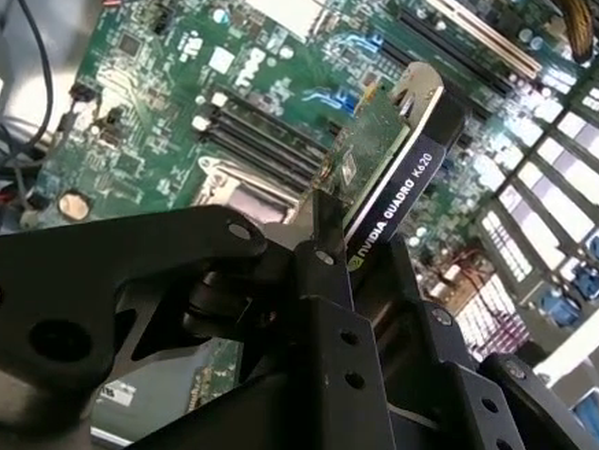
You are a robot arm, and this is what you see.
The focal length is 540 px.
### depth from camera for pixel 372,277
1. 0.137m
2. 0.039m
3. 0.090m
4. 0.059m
1

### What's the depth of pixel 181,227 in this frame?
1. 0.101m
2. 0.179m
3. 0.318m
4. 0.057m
1

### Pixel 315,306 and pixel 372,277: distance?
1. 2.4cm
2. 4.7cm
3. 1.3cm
2

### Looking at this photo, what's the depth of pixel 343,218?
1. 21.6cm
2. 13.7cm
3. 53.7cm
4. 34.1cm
2

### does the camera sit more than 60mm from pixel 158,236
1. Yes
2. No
1

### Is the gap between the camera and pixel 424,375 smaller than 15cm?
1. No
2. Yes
2

